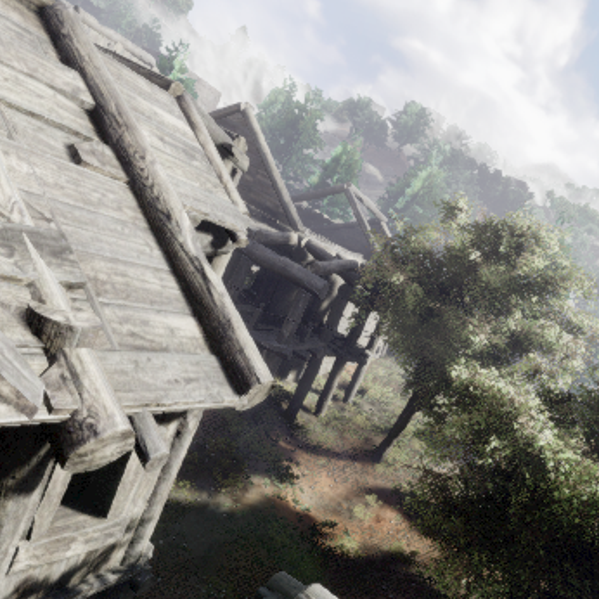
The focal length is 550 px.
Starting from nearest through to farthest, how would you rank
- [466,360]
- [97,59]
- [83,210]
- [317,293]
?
[83,210] < [97,59] < [466,360] < [317,293]

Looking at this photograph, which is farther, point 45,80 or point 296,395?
point 296,395

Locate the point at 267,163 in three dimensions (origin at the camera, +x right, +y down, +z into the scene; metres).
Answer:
(-1.00, -4.72, 21.22)

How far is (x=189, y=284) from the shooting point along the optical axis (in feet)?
22.5

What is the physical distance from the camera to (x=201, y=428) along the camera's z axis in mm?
16106

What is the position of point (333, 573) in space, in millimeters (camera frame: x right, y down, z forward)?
(853, 6996, 13236)

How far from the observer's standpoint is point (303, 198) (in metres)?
31.2

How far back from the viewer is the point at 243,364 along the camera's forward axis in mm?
6397

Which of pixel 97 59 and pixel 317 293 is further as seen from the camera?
pixel 317 293

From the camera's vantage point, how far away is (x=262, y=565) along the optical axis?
12.7 m

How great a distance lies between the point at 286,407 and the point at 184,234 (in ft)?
47.4

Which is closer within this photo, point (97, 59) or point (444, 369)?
point (97, 59)

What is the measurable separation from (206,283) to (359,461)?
13.7 m

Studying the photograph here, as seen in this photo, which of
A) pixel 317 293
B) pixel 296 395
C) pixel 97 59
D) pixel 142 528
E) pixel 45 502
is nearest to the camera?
pixel 45 502

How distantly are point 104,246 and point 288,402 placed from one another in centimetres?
1574

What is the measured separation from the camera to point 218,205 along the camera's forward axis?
9.31 metres

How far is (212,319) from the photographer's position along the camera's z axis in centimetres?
665

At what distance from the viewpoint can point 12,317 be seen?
15.3 ft

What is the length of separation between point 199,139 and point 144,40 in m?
87.4

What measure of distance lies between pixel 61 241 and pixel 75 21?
4357 mm

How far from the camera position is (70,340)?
4753 mm

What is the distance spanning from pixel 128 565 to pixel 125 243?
406 cm

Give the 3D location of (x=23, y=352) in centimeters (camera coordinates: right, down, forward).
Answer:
(-210, 45, 456)
